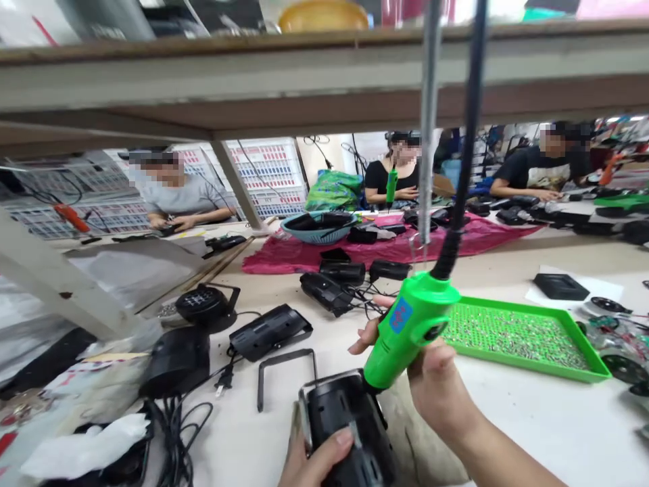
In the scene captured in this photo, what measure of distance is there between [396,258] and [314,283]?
0.318 metres

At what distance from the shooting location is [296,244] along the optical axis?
926 millimetres

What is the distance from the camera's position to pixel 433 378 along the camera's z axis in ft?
0.414

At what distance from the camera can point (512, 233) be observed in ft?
2.142

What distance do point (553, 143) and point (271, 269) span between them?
162.2cm

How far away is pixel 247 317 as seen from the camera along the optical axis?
52.5 centimetres

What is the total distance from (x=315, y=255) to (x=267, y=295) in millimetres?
270

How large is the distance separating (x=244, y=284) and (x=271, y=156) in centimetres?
145.8

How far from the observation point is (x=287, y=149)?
1657mm

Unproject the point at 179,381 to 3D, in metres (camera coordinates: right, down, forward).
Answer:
(-0.209, 0.269, 0.354)

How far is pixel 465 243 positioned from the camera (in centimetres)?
65.4

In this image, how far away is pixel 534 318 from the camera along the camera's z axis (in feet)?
1.132

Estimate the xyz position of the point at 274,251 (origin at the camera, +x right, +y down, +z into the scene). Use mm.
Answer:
(-183, 44, 863)

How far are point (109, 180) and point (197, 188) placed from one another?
2529mm

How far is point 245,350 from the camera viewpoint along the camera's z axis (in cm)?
36.7

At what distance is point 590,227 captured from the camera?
648 millimetres

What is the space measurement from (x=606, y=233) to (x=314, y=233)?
1.081m

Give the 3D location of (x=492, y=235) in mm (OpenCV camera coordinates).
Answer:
(607, -37, 669)
